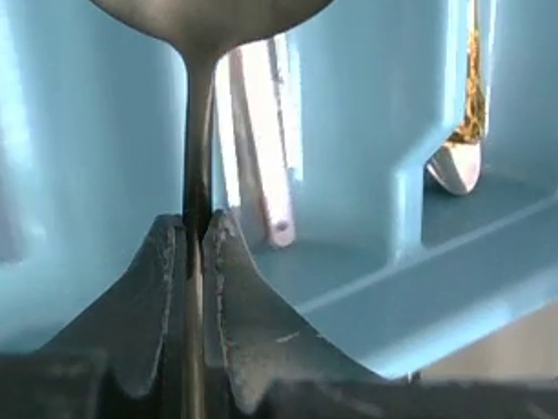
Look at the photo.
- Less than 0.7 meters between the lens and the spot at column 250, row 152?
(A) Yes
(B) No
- (A) Yes
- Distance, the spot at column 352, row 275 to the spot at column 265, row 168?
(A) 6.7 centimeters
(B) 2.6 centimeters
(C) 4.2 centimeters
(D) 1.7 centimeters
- (A) 6.7 centimeters
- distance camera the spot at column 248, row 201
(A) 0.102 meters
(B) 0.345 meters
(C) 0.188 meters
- (B) 0.345 meters
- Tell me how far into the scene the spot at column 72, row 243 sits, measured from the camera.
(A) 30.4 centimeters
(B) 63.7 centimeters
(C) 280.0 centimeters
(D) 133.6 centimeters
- (A) 30.4 centimeters
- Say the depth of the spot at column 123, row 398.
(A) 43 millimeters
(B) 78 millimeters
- (A) 43 millimeters
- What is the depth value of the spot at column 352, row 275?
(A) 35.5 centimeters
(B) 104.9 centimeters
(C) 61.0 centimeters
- (A) 35.5 centimeters
